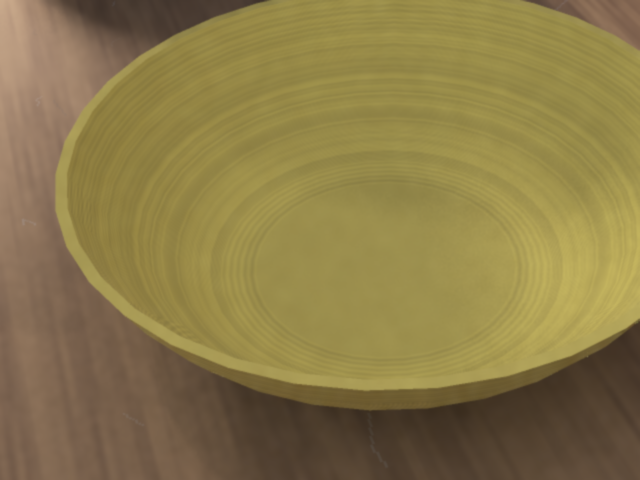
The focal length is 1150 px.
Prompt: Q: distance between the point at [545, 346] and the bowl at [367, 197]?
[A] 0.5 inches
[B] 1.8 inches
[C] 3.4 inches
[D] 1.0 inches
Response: [C] 3.4 inches

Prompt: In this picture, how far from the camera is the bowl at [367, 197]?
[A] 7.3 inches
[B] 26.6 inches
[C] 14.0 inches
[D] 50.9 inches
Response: [C] 14.0 inches

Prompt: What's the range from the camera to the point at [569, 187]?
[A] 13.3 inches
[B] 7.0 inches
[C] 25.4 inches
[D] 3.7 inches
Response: [A] 13.3 inches

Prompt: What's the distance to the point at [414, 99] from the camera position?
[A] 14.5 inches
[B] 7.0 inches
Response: [A] 14.5 inches

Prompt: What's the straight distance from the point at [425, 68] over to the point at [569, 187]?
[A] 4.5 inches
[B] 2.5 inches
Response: [B] 2.5 inches

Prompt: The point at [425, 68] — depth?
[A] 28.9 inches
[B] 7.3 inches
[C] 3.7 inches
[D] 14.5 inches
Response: [D] 14.5 inches

